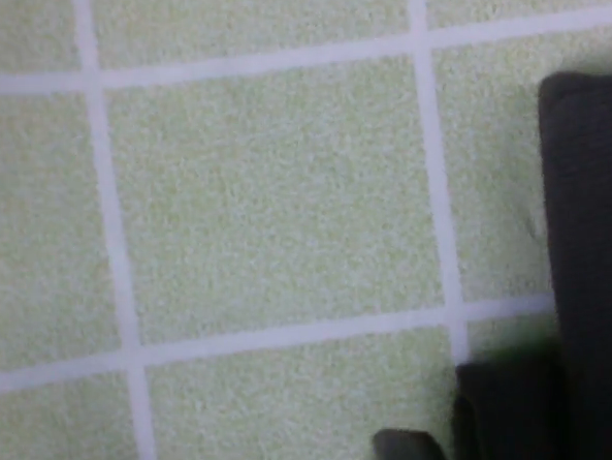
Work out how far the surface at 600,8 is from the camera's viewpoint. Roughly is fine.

13 centimeters

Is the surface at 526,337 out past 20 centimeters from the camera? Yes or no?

No

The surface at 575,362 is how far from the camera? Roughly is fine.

13 centimeters

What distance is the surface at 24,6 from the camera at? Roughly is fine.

12 centimeters

